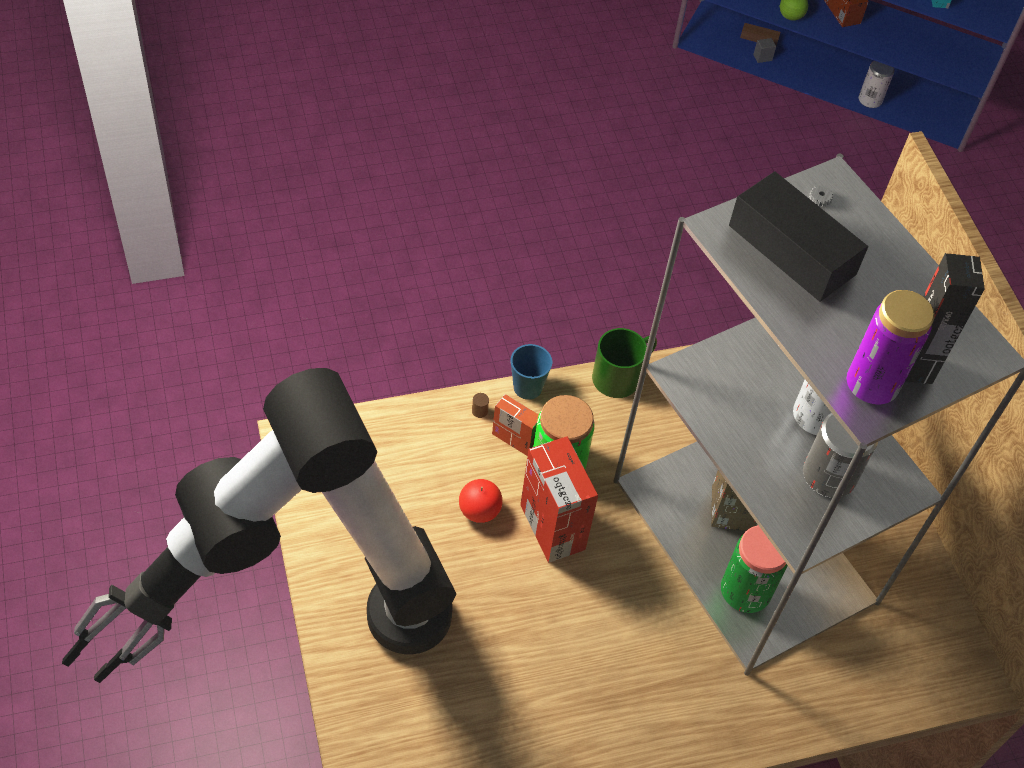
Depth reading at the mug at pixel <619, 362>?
around 7.9 ft

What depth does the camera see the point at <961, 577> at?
around 7.2 ft

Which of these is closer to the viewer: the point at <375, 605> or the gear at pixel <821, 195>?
the gear at pixel <821, 195>

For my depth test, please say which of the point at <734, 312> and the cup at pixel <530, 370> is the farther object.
the point at <734, 312>

